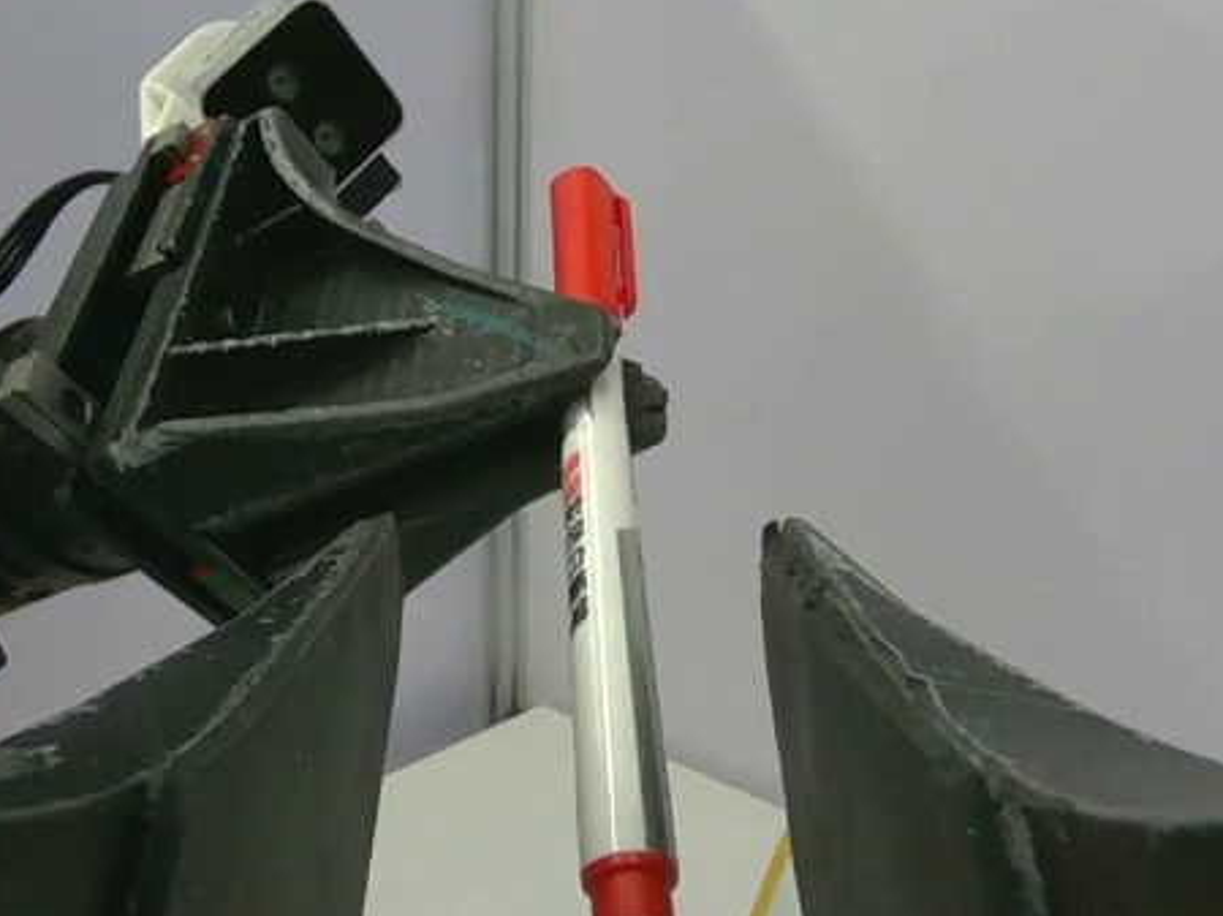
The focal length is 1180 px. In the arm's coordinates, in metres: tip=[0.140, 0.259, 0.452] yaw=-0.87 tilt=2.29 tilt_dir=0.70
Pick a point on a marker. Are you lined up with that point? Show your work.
Marker: pixel (610, 640)
Going straight down, the gripper lands at: (579, 588)
Gap right in the picture ≈ 0.003 m
Gap up in the picture ≈ -0.005 m
Picture right, in the arm's axes = (cos(yaw), sin(yaw)) = (cos(-0.87), sin(-0.87)) = (0.645, -0.764)
Picture up, in the arm's axes = (-sin(yaw), cos(yaw)) = (0.764, 0.645)
Move = gap right · picture right + gap up · picture up = 0.003 · (0.645, -0.764) + (-0.005) · (0.764, 0.645) = (-0.002, -0.006) m
Target = tip + move = (0.140, 0.259) + (-0.002, -0.006) = (0.138, 0.253) m
Distance to move = √((-0.002)² + (-0.006)²) = 0.006 m
Lined up (within 0.02 m)? 0.006 < 0.02, so yes
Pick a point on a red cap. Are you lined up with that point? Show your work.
Red cap: pixel (626, 879)
Going straight down, the gripper lands at: (579, 588)
Gap right in the picture ≈ 0.005 m
Gap up in the picture ≈ -0.028 m
Picture right, in the arm's axes = (cos(yaw), sin(yaw)) = (cos(-0.87), sin(-0.87)) = (0.645, -0.764)
Picture up, in the arm's axes = (-sin(yaw), cos(yaw)) = (0.764, 0.645)
Move = gap right · picture right + gap up · picture up = 0.005 · (0.645, -0.764) + (-0.028) · (0.764, 0.645) = (-0.018, -0.022) m
Target = tip + move = (0.140, 0.259) + (-0.018, -0.022) = (0.122, 0.237) m
Distance to move = √((-0.018)² + (-0.022)²) = 0.028 m
Lined up (within 0.02 m)? 0.028 ≥ 0.02, so no
